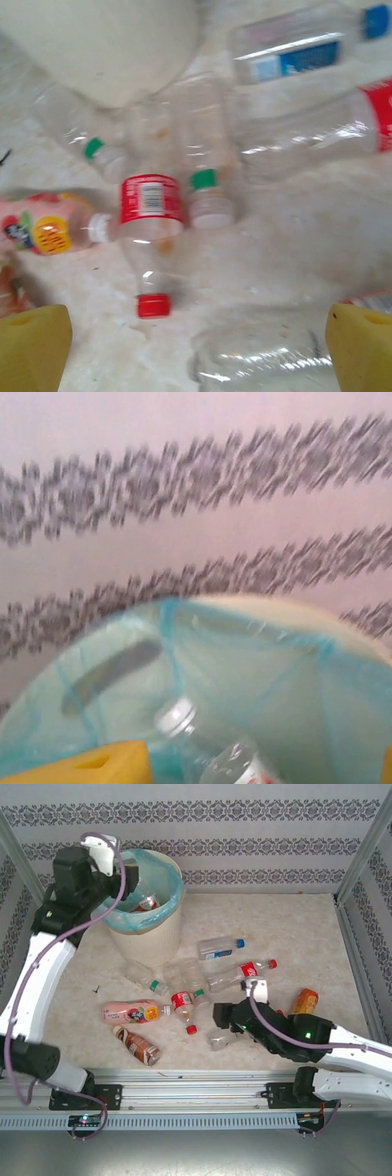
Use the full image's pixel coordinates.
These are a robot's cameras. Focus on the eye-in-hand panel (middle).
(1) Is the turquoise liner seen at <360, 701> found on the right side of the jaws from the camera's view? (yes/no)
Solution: yes
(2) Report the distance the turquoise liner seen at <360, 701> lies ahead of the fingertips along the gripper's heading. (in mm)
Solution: roughly 169 mm
